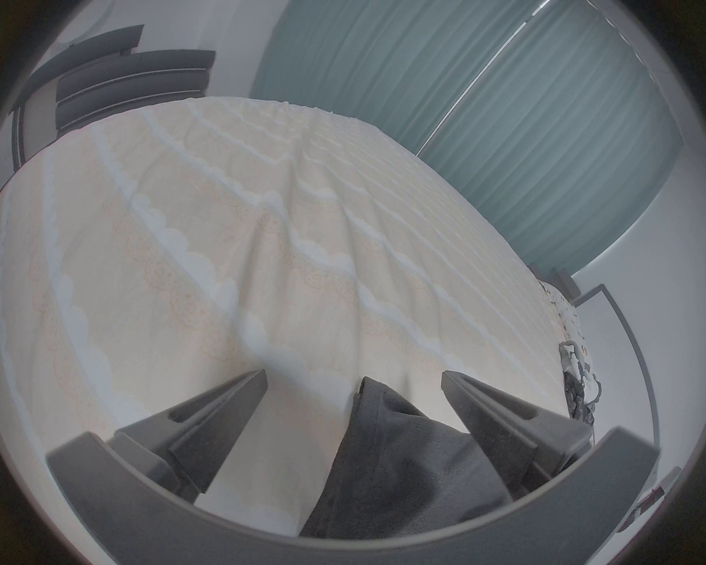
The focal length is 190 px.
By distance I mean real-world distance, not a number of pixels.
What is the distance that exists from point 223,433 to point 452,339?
0.195 metres

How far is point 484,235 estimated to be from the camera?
1.915 ft

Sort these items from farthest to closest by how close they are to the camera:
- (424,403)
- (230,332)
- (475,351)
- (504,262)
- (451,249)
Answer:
(504,262)
(451,249)
(475,351)
(424,403)
(230,332)

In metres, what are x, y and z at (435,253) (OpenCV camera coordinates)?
(0.120, -0.042, 0.261)

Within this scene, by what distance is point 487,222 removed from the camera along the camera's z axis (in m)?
0.895

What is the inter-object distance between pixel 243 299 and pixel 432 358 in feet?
0.484

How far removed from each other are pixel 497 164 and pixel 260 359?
5.454 ft

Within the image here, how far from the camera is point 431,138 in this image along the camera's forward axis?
3.570ft

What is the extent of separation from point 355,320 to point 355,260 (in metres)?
0.058

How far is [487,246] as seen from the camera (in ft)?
1.677

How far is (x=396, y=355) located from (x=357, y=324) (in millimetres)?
38

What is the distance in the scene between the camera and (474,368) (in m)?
0.169

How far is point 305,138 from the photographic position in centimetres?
27.6

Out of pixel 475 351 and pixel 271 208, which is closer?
pixel 271 208

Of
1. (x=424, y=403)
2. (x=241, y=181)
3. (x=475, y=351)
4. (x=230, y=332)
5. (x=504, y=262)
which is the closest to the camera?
(x=230, y=332)

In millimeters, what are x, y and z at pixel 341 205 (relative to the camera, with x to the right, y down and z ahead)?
(-12, -83, 193)

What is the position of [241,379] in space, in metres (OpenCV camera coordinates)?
(-0.048, 0.042, 0.071)

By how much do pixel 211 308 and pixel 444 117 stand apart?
5.288 ft

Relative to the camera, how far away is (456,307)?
211mm

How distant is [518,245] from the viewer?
49.67 inches

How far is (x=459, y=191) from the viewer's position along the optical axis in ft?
4.046

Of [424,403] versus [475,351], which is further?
[475,351]

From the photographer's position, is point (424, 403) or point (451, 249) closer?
point (424, 403)
